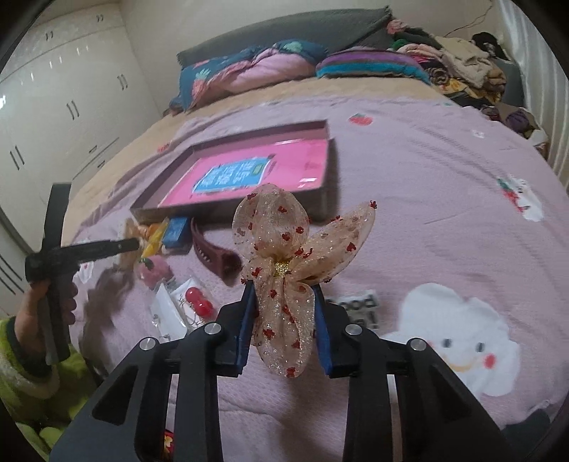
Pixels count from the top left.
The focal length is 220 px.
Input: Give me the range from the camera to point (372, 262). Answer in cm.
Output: 18.0
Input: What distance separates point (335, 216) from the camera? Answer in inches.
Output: 9.1
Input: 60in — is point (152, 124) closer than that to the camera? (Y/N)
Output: N.
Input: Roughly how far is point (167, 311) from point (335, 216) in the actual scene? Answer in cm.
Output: 19.5
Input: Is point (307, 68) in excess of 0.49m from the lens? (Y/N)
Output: Y.
